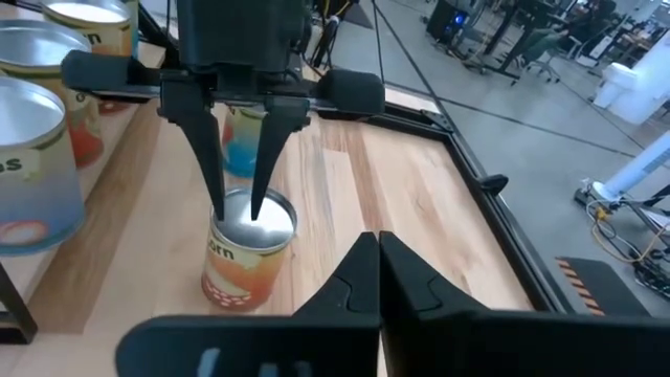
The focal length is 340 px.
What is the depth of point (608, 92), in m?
4.76
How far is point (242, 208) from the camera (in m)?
0.25
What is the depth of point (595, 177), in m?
3.17
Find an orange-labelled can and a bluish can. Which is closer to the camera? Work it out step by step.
Orange-labelled can: pixel (246, 251), depth: about 24.5 cm
Bluish can: pixel (242, 148), depth: about 39.3 cm
Compare the depths: 24.5 < 39.3
Answer: orange-labelled can
